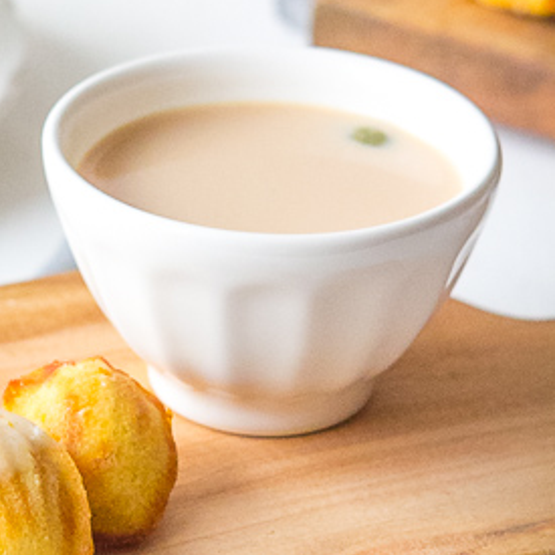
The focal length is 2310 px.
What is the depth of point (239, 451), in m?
0.521
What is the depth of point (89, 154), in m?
0.540
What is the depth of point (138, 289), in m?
0.502
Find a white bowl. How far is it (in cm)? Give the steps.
Location: (269, 287)
Edge pixels: (71, 243), (471, 243)
Size in pixels = 471 - 71 = 400 px
Real size ≈ 8.7 cm
Distance = focal length · real size / size in pixels = 2310 · 8.7 / 400 = 50.2 cm
